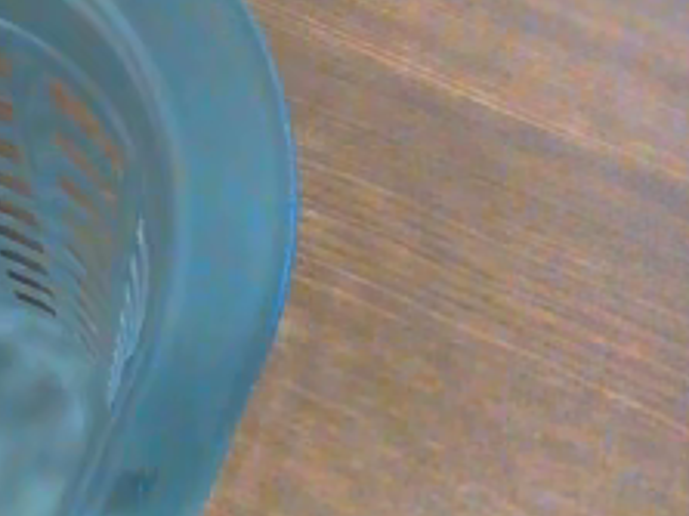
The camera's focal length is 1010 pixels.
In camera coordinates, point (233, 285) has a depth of 14 centimetres.
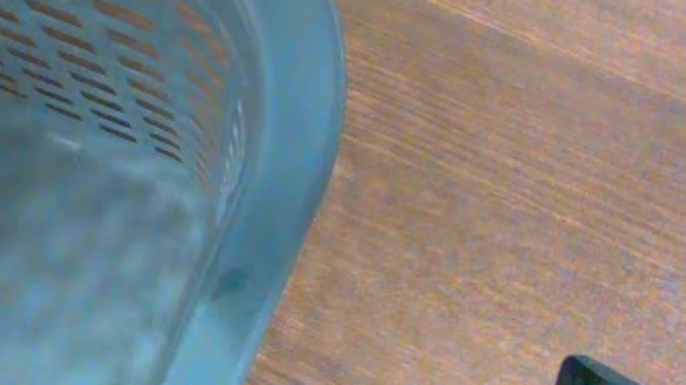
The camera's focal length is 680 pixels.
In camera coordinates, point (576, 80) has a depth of 46 centimetres.
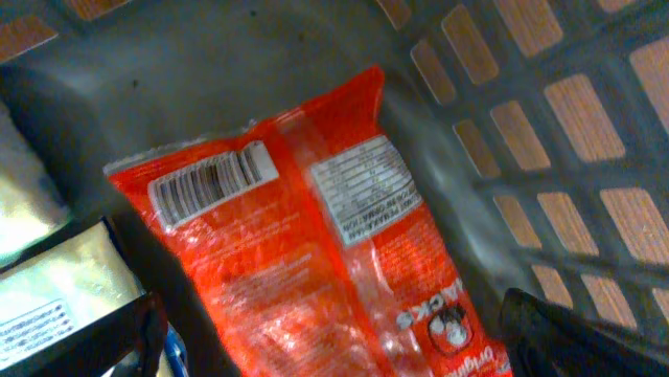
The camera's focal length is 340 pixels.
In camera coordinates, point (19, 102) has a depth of 13 centimetres.
